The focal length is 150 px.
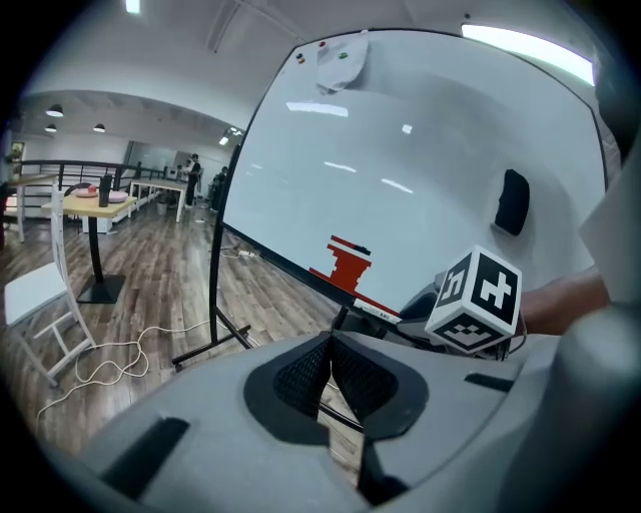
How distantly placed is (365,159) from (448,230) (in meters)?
0.220

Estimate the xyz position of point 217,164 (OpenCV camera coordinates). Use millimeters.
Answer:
(-3356, -2847, 3633)

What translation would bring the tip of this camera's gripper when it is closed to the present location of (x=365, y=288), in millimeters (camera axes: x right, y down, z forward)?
(74, 13, 206)

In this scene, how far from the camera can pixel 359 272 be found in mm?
319

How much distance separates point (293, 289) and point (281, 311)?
0.434 m

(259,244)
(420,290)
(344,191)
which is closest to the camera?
(420,290)

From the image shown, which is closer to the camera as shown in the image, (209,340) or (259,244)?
(259,244)

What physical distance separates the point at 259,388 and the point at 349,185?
0.343 m

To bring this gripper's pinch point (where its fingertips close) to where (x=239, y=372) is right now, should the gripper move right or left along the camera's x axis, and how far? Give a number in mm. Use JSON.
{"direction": "left", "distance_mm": 47}

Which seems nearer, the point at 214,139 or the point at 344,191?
the point at 344,191

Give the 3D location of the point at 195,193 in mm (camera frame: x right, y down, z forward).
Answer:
(-3987, -1928, 3552)

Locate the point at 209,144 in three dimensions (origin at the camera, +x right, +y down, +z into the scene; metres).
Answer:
(-3.484, -3.352, 3.206)

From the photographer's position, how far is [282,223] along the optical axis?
1.315 feet

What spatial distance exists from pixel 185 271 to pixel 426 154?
7.178 feet

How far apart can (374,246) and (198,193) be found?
556.5 cm

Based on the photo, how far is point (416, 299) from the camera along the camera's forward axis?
0.847 ft

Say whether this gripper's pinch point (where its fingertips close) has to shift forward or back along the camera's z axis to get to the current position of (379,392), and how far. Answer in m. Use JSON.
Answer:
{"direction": "back", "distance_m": 0.054}

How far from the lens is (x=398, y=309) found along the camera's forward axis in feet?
0.939

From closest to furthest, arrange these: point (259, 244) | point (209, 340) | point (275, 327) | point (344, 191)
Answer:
point (344, 191)
point (259, 244)
point (209, 340)
point (275, 327)

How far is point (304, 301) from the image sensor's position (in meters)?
1.695

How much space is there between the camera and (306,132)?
1.114 ft

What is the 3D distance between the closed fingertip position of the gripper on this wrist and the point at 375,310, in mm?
228

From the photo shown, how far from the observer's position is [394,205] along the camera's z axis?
0.273 m

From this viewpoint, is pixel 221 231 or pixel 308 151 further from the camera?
pixel 221 231

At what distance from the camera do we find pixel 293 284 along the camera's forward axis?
196.7 centimetres

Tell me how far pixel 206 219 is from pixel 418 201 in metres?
4.286

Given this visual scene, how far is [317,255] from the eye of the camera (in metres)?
0.360
